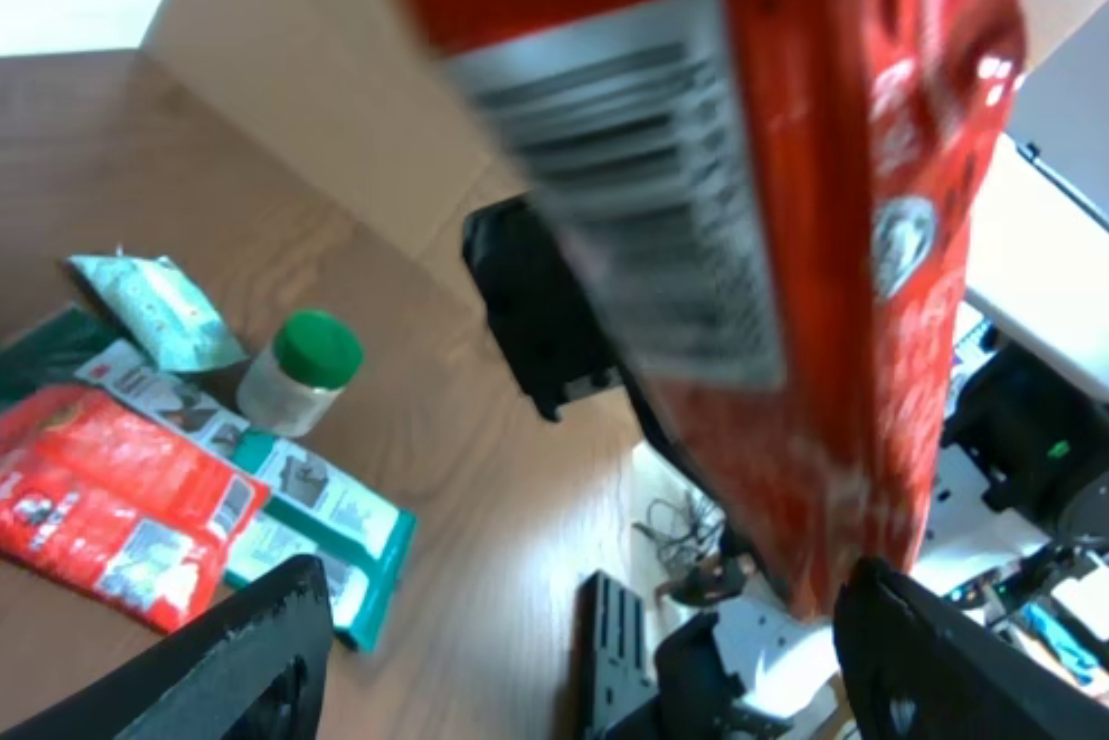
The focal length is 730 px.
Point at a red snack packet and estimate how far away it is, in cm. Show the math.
Pixel: (72, 486)
Endpoints: (40, 570), (113, 398)
Size in the image = √((113 − 40)² + (570 − 398)²) = 187 px
Actual size ≈ 10.1 cm
Distance from the camera = focal length × actual size ÷ size in the image = 730 × 10.1 ÷ 187 = 39.4 cm
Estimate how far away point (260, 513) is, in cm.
49.2
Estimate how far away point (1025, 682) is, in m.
0.06
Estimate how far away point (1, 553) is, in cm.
37.9
